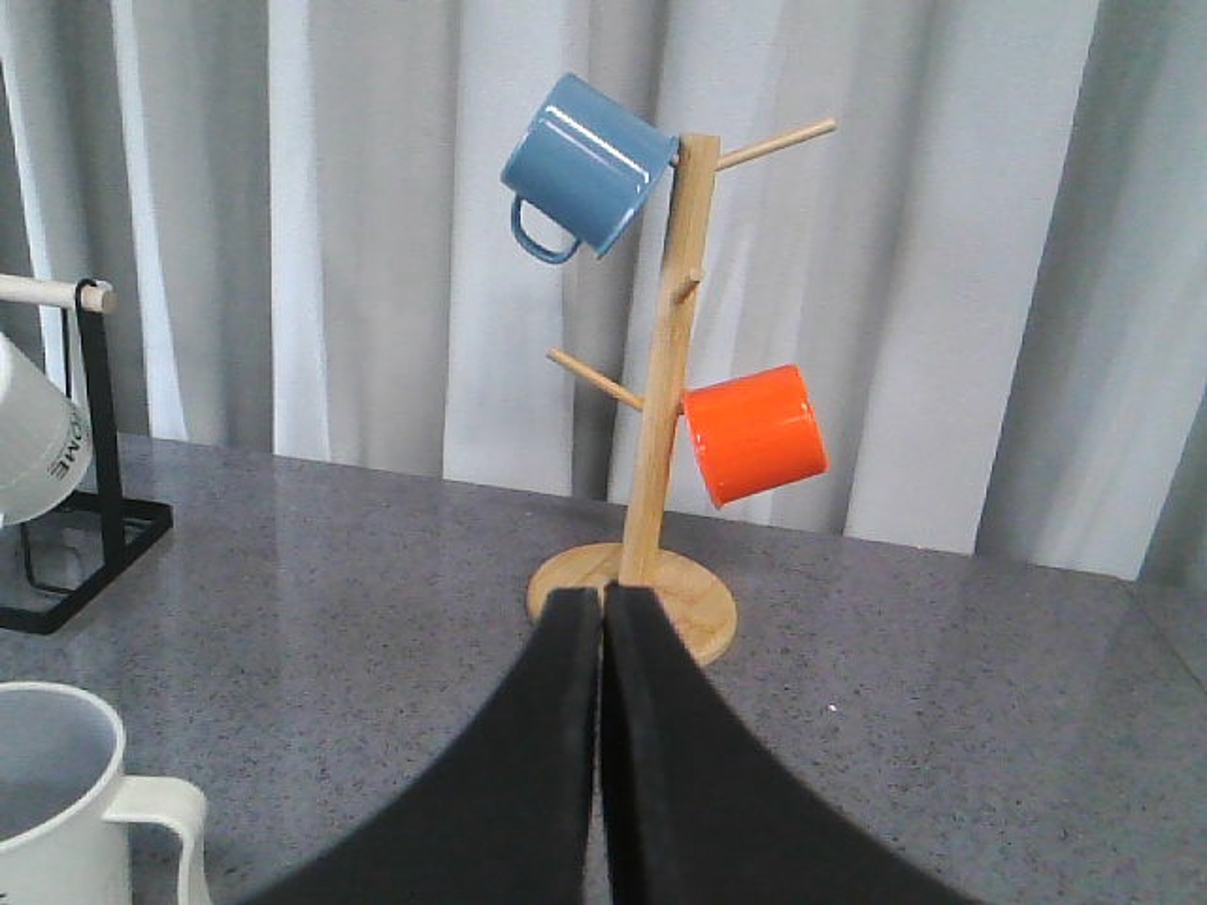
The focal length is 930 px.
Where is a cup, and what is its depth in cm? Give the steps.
Position in the image: (589, 161)
Opposite edges: (519, 144), (633, 214)
Span in the image = sqrt((633 - 519)**2 + (214 - 144)**2) = 134 px
Real span ~ 6.7 cm
Distance = focal length * real span / span in the image = 930 * 6.7 / 134 = 46.5 cm
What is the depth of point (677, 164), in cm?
47.7
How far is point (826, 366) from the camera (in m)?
0.676
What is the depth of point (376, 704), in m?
0.482
